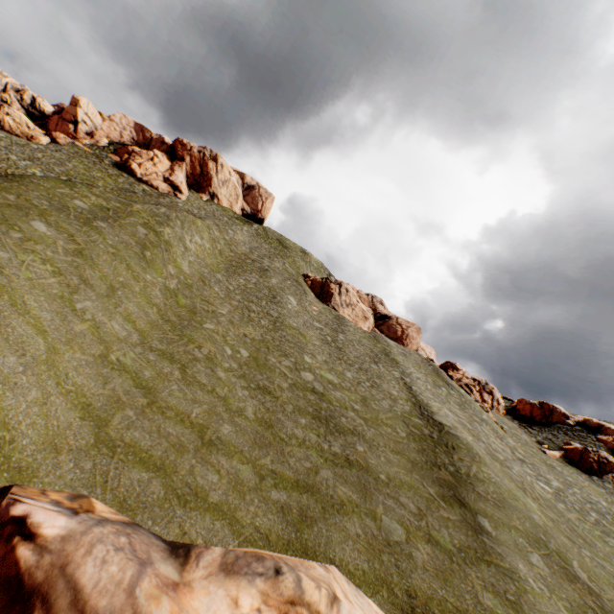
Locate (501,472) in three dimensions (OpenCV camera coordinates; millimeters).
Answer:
(15128, 12887, 23906)

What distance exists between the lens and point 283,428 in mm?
18047

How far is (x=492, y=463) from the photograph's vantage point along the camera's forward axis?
2444 cm

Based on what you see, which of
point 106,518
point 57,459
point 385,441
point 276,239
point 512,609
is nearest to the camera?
point 106,518

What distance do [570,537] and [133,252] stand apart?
1440 inches

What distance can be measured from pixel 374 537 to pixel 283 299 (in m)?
29.3

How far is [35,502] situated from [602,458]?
2256 inches

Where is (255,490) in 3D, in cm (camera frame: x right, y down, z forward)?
(-216, 775, 1295)

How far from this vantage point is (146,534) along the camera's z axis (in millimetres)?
7086

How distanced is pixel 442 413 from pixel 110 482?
1094 inches

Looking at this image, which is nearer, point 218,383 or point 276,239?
point 218,383

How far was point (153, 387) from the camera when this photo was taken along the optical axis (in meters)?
15.1

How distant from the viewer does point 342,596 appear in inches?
324

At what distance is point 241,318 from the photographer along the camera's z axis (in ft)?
96.0

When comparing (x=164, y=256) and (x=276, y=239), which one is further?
(x=276, y=239)

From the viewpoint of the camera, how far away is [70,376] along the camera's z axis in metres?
12.0

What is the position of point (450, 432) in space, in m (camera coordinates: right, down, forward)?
(12.05, 10.52, 25.80)

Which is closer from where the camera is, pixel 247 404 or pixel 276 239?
pixel 247 404

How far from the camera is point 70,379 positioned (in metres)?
11.9

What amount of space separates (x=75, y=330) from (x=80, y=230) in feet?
32.5

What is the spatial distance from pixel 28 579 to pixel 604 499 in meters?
48.6

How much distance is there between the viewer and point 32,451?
9109 millimetres

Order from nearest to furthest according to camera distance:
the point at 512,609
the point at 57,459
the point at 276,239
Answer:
the point at 57,459 < the point at 512,609 < the point at 276,239
